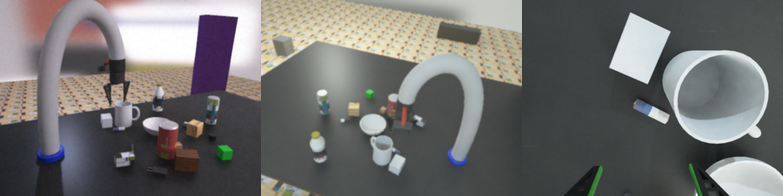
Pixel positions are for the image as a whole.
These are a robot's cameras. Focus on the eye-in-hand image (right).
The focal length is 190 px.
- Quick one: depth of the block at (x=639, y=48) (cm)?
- I'd say 20.3 centimetres.
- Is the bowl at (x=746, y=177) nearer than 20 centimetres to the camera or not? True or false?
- false
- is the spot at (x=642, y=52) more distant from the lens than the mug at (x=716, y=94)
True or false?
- false
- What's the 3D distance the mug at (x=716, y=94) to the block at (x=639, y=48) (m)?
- Around 0.123 metres.
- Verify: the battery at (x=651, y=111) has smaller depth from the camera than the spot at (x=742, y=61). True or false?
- false
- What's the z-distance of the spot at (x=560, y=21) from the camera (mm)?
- Somewhere near 235 millimetres.
